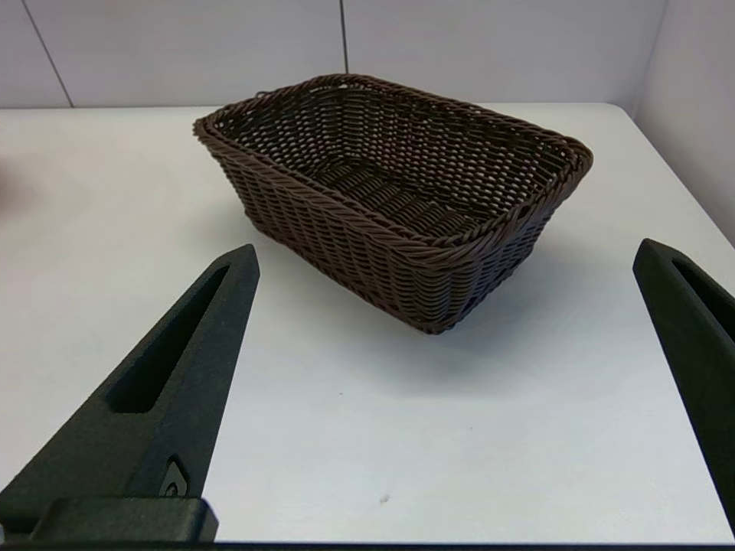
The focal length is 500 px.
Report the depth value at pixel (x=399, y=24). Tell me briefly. Estimated at 666 millimetres.
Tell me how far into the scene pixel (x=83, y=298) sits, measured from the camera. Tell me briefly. About 421 millimetres.
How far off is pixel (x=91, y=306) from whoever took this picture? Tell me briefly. Close to 413 millimetres.
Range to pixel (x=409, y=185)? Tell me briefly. 528 millimetres, roughly.
